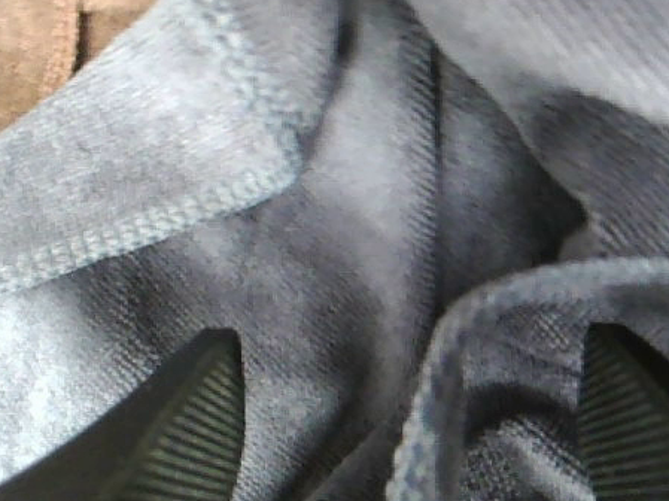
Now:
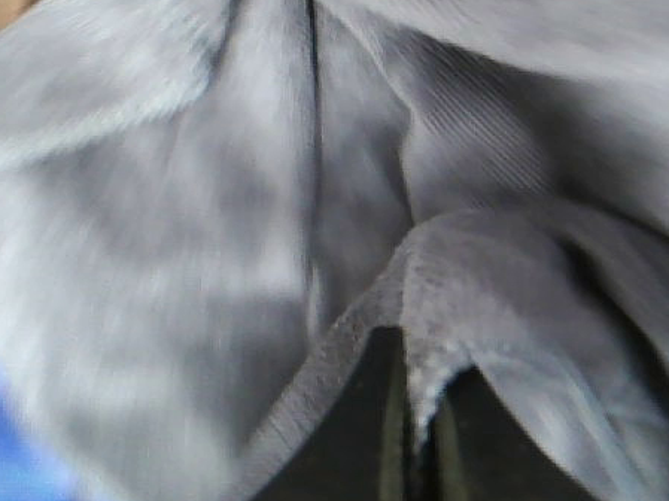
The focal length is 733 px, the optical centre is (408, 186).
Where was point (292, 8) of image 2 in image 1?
[411, 66]
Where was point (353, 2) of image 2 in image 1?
[509, 62]
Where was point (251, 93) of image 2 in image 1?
[353, 177]
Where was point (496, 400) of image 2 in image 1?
on the gripper
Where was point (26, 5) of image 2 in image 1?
[74, 67]
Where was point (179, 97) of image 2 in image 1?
[261, 187]
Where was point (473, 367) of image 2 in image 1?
on the gripper
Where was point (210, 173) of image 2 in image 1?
[300, 278]
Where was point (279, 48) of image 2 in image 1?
[392, 120]
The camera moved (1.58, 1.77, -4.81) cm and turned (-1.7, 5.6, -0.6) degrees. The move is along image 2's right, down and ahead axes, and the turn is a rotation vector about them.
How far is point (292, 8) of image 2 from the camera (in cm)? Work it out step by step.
Same point in image 1: (411, 66)
Lens distortion: small
With the camera's turn undone = (411, 66) rotated by (1.7, -5.6, 0.6) degrees = (340, 43)
Shift in x = 340 - 292 = 48 px
Pixels from centre = 340 - 408 = -68 px
Depth = (focal length * move right - pixels from centre * move ahead) / shift = (733 * 1.58 - (-68) * (-4.81)) / 48 = (1158.14 - 327.08) / 48 = 831.06 / 48 = 17.3 cm
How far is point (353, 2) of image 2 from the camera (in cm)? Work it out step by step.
Same point in image 1: (509, 62)
Lens distortion: small
With the camera's turn undone = (509, 62) rotated by (1.7, -5.6, 0.6) degrees = (438, 41)
Shift in x = 438 - 353 = 85 px
Pixels from centre = 438 - 408 = 30 px
Depth = (focal length * move right - pixels from centre * move ahead) / shift = (733 * 1.58 - 30 * (-4.81)) / 85 = (1158.14 - (-144.3)) / 85 = 1302.44 / 85 = 15.3 cm
